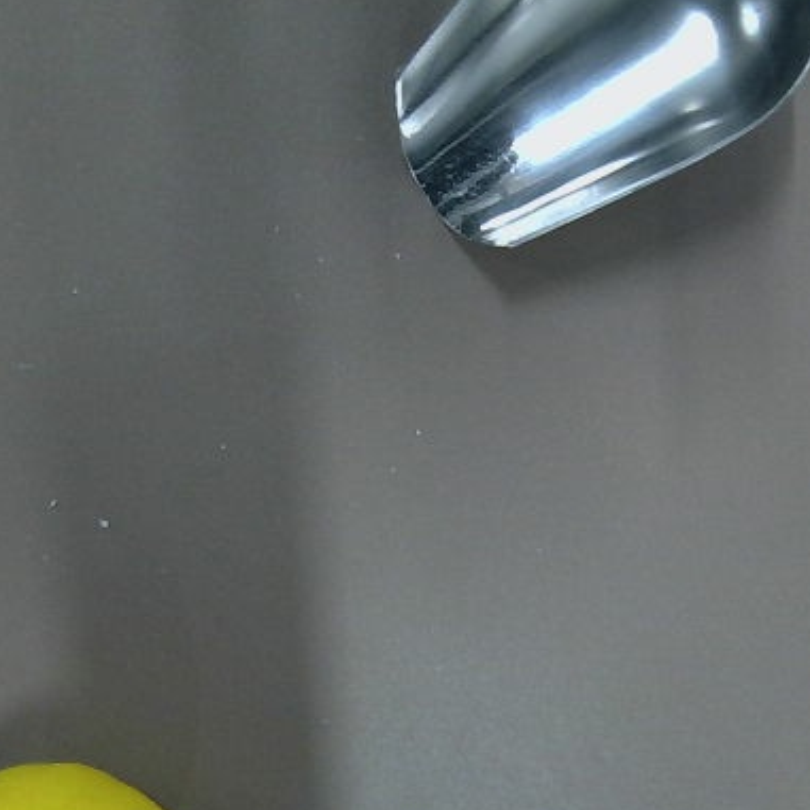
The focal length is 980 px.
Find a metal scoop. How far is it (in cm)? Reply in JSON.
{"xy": [551, 103], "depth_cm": 32.2}
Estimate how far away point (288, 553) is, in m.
0.36
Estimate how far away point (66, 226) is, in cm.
34.8
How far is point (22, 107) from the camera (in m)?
0.34
